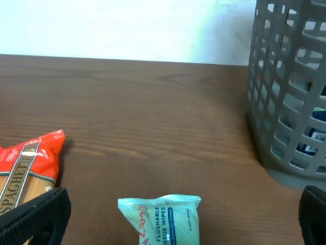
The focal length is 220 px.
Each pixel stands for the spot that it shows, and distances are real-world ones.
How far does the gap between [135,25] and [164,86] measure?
187 millimetres

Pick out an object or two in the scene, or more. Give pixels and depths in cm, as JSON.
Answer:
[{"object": "wipes", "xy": [162, 219], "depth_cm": 20.0}]

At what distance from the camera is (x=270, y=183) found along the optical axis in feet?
0.903

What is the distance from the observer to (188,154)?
318 mm

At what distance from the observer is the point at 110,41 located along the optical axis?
0.577m

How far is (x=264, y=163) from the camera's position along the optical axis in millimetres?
297

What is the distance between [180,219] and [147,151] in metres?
0.134

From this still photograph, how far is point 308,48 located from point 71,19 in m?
0.545

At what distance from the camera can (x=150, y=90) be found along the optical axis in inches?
18.31

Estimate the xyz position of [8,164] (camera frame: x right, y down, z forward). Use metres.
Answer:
(-0.170, 0.046, 0.249)

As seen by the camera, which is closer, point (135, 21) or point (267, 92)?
point (267, 92)

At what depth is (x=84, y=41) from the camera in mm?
584

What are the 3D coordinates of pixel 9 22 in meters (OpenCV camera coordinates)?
(-0.387, -0.254, 0.575)

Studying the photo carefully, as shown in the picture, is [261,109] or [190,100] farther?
[190,100]

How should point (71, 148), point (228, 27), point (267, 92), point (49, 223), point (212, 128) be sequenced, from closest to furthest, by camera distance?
point (49, 223) → point (267, 92) → point (71, 148) → point (212, 128) → point (228, 27)

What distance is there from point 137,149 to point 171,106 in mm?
129

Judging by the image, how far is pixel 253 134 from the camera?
35.1 centimetres

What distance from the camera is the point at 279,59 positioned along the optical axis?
22.8cm
